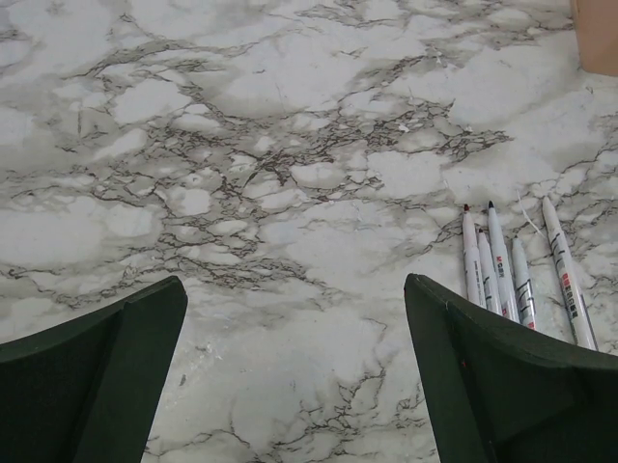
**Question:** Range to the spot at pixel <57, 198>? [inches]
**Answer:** about 10.1 inches

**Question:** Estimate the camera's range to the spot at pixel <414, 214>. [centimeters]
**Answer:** about 27.3 centimeters

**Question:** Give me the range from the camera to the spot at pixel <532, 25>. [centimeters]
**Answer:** about 36.3 centimeters

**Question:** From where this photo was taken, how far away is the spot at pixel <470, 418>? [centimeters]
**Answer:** about 9.1 centimeters

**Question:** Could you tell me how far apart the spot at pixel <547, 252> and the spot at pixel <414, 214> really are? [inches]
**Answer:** about 3.9 inches

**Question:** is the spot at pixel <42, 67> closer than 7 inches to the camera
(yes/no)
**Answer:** no

